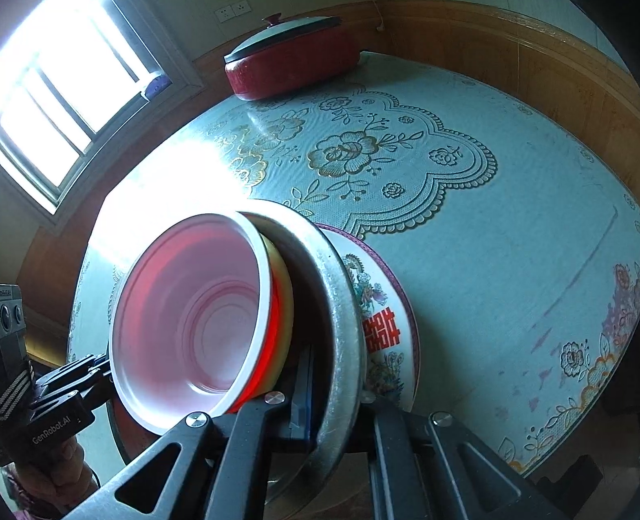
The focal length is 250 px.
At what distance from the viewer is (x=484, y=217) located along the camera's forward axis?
181mm

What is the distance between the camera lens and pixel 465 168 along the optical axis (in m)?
0.214

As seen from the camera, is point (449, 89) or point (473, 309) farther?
point (449, 89)

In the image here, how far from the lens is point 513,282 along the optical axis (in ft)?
0.482

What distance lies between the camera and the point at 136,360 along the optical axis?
0.383 ft

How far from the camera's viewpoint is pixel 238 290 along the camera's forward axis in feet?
0.461

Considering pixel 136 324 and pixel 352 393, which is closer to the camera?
pixel 352 393

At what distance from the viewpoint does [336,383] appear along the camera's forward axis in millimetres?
72

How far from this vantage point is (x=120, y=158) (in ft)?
3.246

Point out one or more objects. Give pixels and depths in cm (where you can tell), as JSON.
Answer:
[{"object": "window", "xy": [57, 98]}, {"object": "decorated plate", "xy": [383, 322], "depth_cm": 12.5}, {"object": "red lidded pot", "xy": [289, 57]}]

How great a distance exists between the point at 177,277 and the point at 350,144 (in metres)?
0.245

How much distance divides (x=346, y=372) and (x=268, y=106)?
53.6 centimetres

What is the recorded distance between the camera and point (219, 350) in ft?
0.447

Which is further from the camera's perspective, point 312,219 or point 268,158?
point 268,158

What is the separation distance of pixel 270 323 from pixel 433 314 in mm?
121

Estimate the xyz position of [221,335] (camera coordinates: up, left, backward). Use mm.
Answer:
(-45, 60, -139)

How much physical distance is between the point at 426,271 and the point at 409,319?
0.069 meters

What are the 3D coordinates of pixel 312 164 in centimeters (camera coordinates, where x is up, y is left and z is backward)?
(11.3, 0.9, -28.3)
